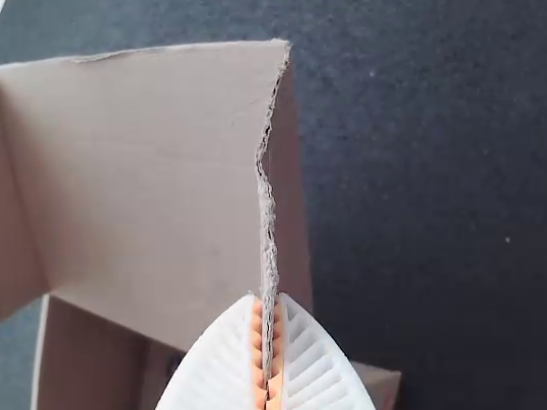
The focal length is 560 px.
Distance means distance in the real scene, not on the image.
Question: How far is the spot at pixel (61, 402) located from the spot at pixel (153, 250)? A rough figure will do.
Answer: 14 cm.

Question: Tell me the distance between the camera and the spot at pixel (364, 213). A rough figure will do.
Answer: 30 cm.

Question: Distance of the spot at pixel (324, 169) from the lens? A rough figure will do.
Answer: 32 cm.

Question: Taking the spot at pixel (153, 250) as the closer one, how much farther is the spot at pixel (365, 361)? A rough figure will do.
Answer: 6 cm.

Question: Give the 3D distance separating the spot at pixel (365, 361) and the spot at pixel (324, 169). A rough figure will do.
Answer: 11 cm.

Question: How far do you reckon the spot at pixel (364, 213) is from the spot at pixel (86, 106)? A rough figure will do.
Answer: 16 cm.

